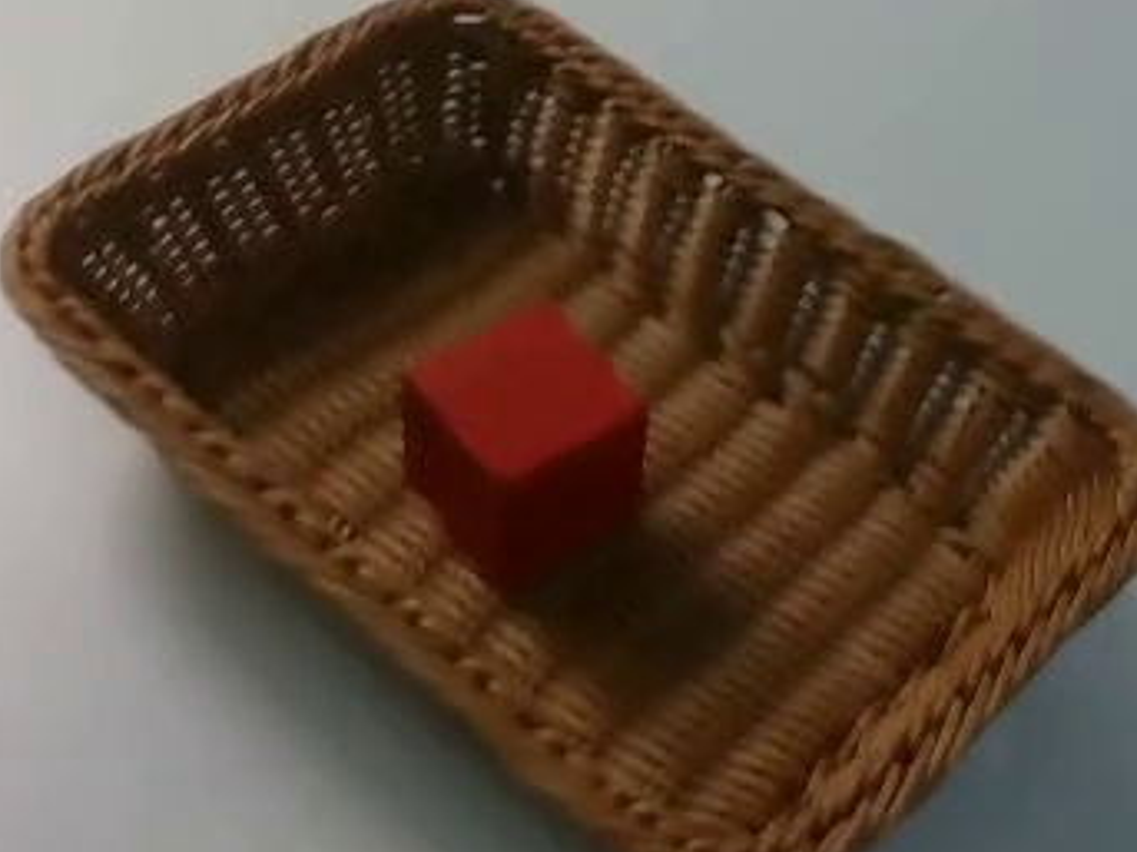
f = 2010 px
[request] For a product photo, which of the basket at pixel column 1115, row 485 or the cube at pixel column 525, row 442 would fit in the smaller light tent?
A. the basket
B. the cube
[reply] B. the cube
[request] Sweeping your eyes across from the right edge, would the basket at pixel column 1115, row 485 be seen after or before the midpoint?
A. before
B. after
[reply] A. before
